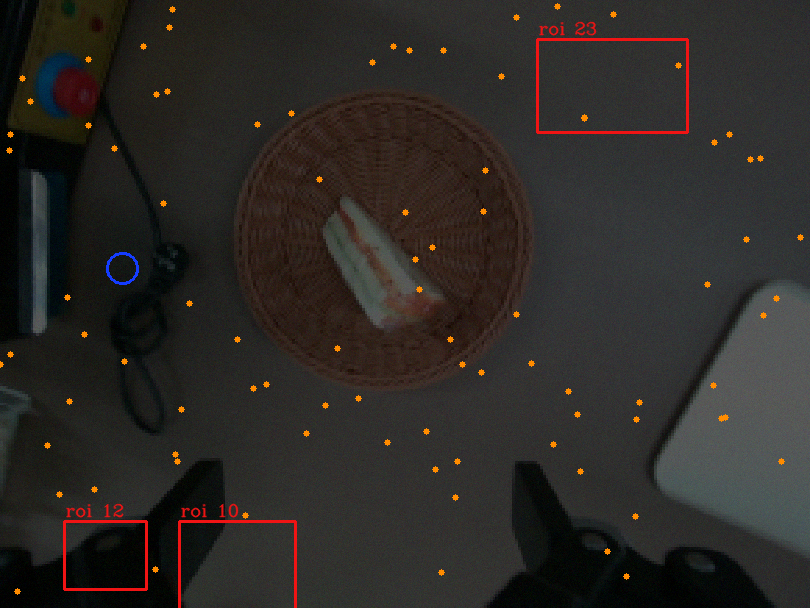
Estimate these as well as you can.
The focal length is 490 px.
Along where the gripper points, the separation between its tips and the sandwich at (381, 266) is 28.0 cm.
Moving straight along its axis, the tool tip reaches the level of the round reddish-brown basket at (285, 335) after 34.2 cm.
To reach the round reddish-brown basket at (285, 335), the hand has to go left.
